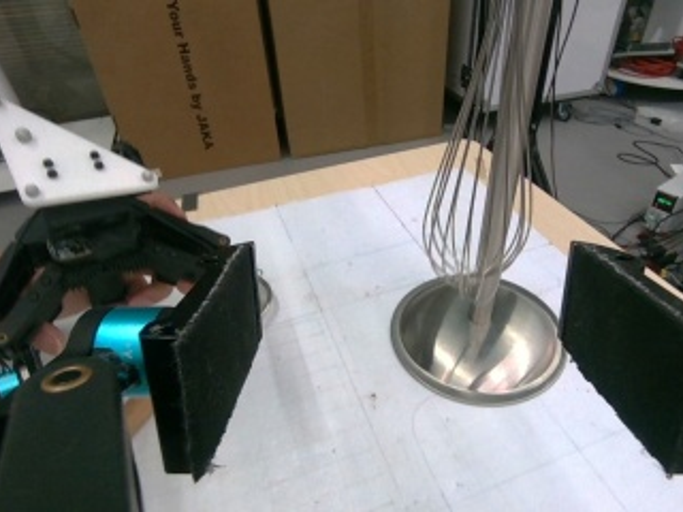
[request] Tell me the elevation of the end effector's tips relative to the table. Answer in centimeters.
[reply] 22.3 cm
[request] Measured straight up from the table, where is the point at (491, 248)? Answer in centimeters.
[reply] 9.6 cm
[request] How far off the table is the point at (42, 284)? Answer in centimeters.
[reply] 14.7 cm
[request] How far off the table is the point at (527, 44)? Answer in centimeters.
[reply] 23.4 cm
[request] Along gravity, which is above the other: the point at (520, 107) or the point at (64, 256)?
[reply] The point at (520, 107)
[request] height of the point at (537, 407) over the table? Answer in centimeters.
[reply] 0.0 cm
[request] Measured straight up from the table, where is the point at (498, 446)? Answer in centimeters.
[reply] 0.0 cm
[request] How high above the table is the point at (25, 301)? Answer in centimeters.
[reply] 14.4 cm
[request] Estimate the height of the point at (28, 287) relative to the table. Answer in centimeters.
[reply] 14.4 cm
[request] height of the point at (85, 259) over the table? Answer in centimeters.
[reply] 14.9 cm
